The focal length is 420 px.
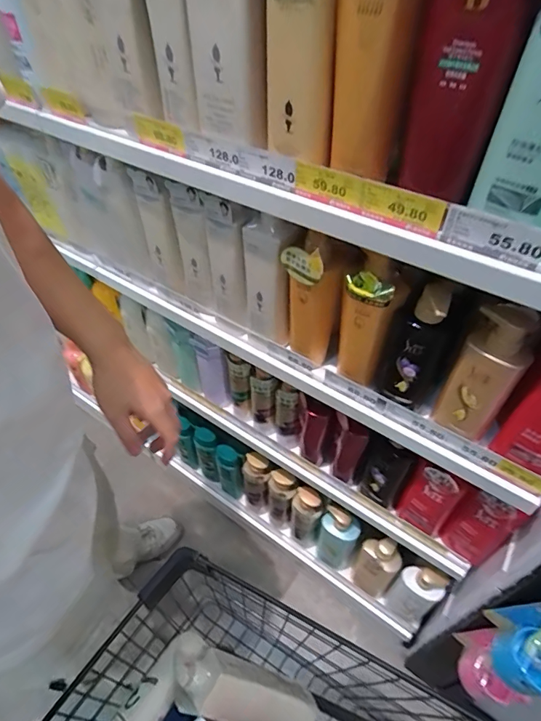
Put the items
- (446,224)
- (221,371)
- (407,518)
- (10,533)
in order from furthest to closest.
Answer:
(221,371) > (407,518) > (446,224) > (10,533)

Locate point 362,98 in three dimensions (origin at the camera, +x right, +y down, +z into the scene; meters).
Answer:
(0.085, -0.241, 0.388)

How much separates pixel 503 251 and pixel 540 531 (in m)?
0.477

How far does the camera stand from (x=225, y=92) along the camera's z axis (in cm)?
47.6

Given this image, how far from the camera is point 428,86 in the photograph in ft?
1.177

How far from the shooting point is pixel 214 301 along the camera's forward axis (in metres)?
0.750

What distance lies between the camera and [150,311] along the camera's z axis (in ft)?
2.994

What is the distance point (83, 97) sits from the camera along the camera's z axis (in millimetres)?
632

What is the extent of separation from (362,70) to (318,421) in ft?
1.975

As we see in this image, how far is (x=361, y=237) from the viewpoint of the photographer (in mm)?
460

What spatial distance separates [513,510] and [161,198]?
2.383ft

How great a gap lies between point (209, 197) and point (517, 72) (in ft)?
1.256

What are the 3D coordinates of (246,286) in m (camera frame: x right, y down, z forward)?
(-0.037, -0.117, 0.668)

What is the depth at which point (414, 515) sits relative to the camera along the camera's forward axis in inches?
30.87

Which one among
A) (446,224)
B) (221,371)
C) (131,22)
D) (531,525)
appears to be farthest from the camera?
(221,371)

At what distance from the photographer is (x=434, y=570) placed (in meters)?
0.854

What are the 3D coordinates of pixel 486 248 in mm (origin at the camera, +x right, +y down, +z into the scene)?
(206, -107, 404)

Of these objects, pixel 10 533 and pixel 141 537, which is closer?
pixel 10 533

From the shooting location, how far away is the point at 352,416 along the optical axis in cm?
66.6

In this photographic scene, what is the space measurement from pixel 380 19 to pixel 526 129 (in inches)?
5.91

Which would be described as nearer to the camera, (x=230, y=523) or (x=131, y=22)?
(x=131, y=22)

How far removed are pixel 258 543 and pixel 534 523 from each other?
80.6 cm

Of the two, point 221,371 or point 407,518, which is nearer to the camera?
point 407,518
